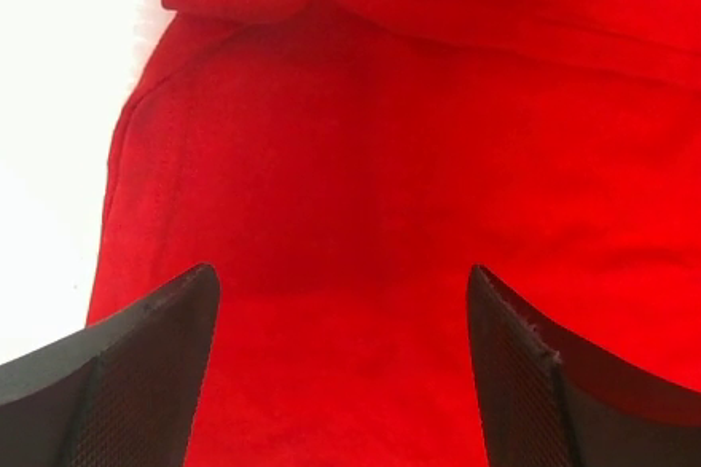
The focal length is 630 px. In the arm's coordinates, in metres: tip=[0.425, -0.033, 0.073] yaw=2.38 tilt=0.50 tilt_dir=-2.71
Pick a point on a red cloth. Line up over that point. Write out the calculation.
Red cloth: pixel (552, 50)
Where the gripper would land: (310, 182)
Error right in the image ~ 0.076 m
Error up in the image ~ 0.041 m
Image right, in the arm's axes = (cos(yaw), sin(yaw)) = (cos(2.38), sin(2.38)) = (-0.724, 0.690)
Image up, in the arm's axes = (-sin(yaw), cos(yaw)) = (-0.690, -0.724)
Move = error right * image right + error up * image up = 0.076 * (-0.724, 0.690) + 0.041 * (-0.690, -0.724) = (-0.083, 0.023) m
Goal = tip + move = (0.425, -0.033) + (-0.083, 0.023) = (0.342, -0.010) m
Distance to move = sqrt((-0.083)**2 + 0.023**2) = 0.086 m
Lined up to begin with (within 0.02 m)? 0.086 >= 0.02, so no
